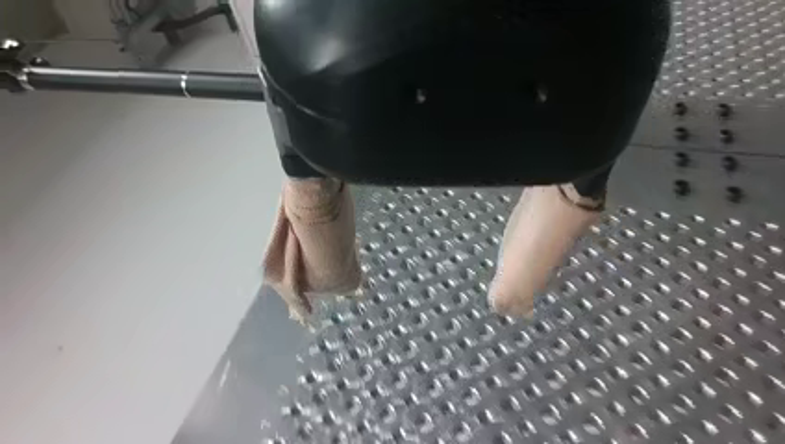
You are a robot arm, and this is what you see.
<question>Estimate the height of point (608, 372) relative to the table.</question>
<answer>Roughly 0.0in</answer>
